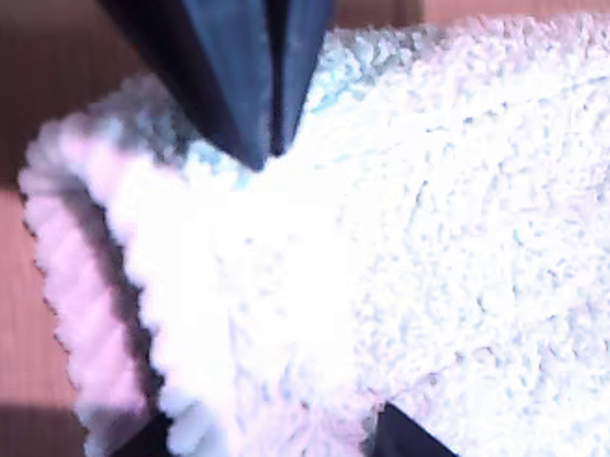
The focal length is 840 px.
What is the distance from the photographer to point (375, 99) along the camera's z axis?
5.55 inches

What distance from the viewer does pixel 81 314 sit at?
4.80 inches

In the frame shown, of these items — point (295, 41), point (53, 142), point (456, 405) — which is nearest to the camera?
point (295, 41)

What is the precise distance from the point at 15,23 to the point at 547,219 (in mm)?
101

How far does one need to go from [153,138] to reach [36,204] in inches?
0.88

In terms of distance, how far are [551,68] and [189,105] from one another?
0.297ft

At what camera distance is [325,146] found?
0.137 metres

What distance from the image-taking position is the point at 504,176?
0.159 metres

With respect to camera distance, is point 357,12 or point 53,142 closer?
point 53,142

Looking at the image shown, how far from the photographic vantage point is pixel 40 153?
0.118 m

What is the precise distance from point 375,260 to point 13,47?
0.219ft

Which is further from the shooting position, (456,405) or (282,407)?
(456,405)

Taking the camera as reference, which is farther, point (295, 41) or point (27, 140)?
point (27, 140)

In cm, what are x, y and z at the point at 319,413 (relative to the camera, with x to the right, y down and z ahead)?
(0.2, 2.8, 12.7)

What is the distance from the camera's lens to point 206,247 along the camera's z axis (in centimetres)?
11.8

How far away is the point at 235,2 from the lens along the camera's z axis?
8.5cm

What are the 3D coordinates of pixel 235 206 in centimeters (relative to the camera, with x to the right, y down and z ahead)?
(-1.0, -0.3, 12.4)

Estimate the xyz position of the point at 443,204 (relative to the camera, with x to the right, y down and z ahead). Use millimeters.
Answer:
(25, -4, 151)

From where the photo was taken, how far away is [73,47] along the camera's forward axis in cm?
13.1

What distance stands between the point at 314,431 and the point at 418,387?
0.082 feet

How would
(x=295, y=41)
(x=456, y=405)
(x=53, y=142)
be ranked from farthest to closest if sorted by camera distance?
1. (x=456, y=405)
2. (x=53, y=142)
3. (x=295, y=41)

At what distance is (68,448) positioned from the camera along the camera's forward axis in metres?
0.123

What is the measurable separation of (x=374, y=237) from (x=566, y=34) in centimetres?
6.1
